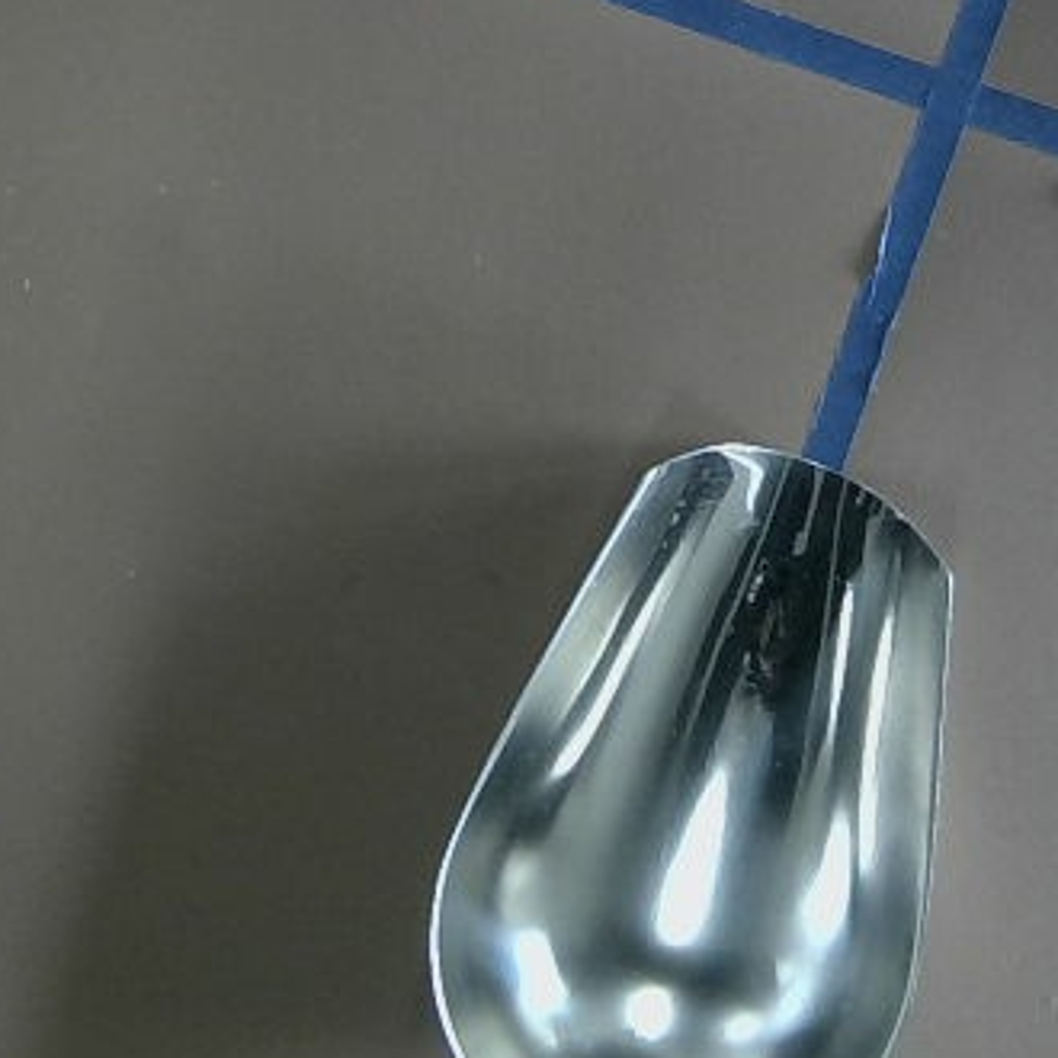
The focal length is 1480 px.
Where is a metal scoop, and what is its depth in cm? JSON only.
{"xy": [684, 880], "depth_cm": 31.2}
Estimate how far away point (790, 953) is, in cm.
31.0
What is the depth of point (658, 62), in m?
0.341
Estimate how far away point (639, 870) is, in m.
0.311
